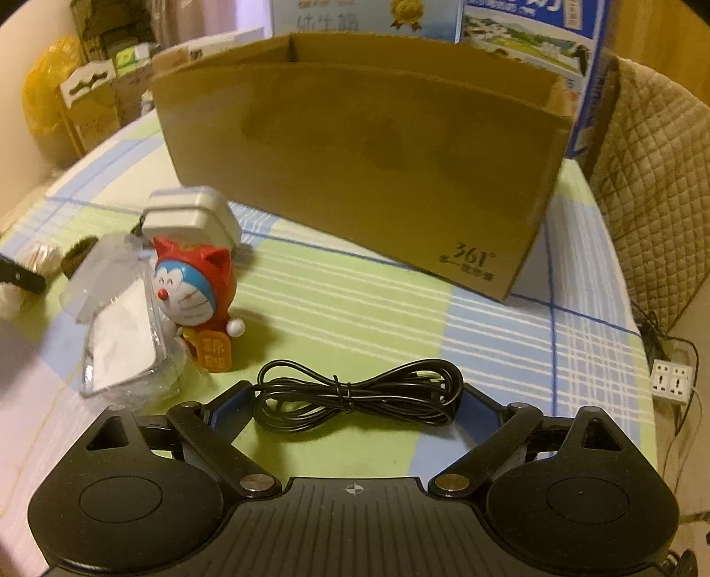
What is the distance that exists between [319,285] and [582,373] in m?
0.184

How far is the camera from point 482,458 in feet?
0.211

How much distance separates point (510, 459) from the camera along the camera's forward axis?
0.065m

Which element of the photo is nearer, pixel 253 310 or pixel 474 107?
pixel 474 107

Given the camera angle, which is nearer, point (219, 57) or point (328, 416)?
point (328, 416)

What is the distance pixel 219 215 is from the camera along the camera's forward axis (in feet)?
0.647

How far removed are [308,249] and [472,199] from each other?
0.410 feet

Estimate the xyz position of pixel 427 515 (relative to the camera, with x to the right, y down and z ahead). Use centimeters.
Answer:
(1.2, 3.6, 4.8)

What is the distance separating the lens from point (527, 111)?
11.4cm

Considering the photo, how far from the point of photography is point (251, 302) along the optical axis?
0.210 m

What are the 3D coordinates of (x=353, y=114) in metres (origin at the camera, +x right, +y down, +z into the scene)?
(-0.001, -0.106, 0.160)

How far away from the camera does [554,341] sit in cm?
18.9

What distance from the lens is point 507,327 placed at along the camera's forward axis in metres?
0.197

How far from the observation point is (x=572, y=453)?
0.058 metres

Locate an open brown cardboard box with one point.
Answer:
[355, 155]

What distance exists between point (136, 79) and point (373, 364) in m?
1.383

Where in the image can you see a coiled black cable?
[349, 392]

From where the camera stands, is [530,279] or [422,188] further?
[530,279]

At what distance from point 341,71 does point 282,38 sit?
0.284m
